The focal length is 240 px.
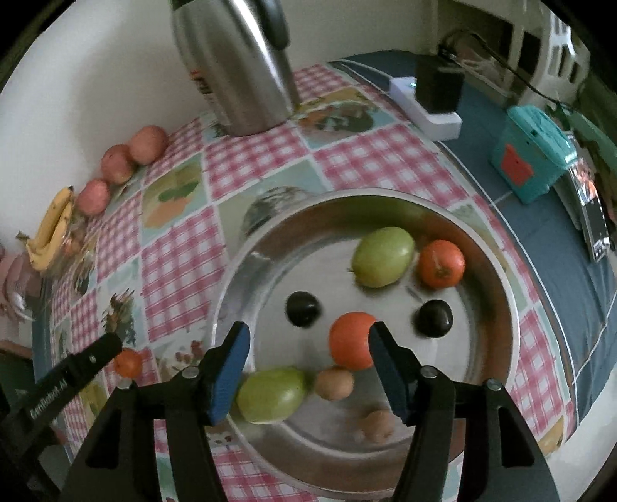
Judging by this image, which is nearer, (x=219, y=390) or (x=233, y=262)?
(x=219, y=390)

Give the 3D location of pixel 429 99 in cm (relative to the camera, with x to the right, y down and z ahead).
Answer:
(13.5, -18.3, 18.7)

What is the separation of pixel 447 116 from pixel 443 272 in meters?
0.199

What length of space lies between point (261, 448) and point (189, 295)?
16.2cm

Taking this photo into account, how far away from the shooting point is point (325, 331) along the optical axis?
0.183 m

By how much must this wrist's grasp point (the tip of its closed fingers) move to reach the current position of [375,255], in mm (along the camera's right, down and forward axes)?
(46, -43, 30)

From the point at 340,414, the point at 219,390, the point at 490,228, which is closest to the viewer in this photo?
the point at 219,390

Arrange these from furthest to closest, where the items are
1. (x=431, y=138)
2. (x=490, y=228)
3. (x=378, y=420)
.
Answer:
(x=431, y=138)
(x=490, y=228)
(x=378, y=420)

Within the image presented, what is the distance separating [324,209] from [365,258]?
54 millimetres

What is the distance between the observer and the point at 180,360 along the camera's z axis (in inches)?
7.83

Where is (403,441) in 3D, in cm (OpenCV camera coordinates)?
(7.5, 13.8, 13.6)

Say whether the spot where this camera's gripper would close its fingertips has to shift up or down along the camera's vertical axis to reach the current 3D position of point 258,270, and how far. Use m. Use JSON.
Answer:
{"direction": "up", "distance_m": 0.032}

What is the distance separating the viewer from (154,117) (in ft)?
1.031

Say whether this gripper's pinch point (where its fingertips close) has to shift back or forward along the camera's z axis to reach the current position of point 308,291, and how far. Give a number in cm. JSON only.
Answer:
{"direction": "forward", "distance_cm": 6.6}

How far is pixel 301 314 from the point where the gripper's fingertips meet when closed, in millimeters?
44

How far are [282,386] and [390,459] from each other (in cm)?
10.6

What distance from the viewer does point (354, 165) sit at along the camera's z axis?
0.757 feet

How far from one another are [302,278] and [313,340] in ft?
0.172

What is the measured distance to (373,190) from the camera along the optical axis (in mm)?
179

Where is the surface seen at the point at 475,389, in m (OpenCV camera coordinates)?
(0.064, 0.047, 0.064)

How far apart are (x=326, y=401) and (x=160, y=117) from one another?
51.2cm

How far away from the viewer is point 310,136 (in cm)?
25.9

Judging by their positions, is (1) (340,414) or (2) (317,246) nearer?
(1) (340,414)

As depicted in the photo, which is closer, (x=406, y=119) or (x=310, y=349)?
(x=310, y=349)

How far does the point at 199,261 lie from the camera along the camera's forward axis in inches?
9.09

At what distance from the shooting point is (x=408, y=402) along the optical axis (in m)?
0.064

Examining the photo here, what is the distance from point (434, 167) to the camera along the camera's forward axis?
0.211 metres
